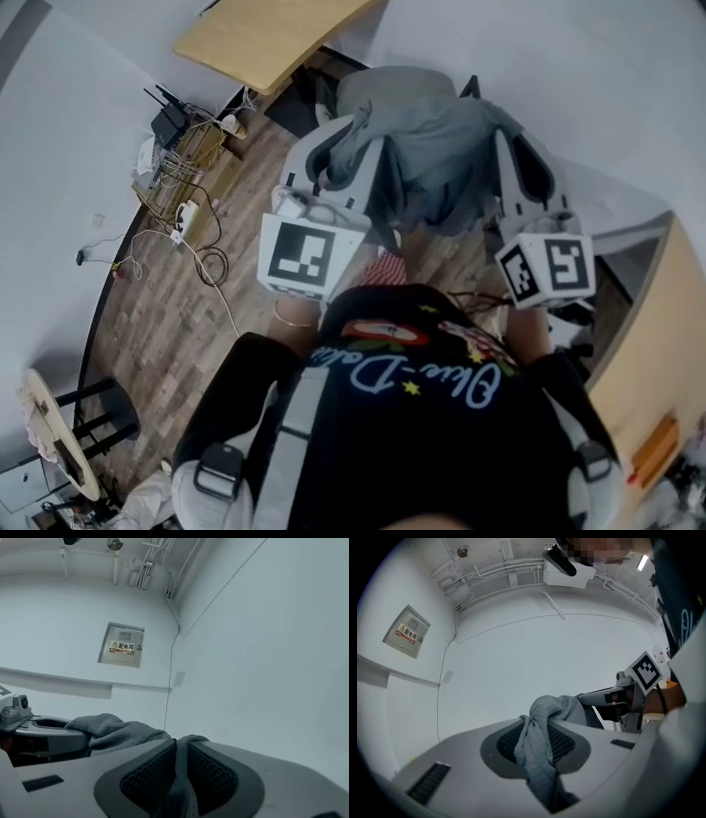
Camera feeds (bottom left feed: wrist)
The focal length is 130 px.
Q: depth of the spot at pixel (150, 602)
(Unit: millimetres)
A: Looks like 1796 millimetres.
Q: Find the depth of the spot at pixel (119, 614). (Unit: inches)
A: About 61.6 inches from the camera.
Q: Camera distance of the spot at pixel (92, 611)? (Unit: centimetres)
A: Somewhere near 146.1 centimetres.
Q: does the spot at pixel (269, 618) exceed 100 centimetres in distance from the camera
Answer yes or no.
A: No
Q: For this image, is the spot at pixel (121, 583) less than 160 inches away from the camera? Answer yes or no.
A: Yes
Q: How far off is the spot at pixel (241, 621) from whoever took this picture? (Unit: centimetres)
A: It's 74.7 centimetres away.
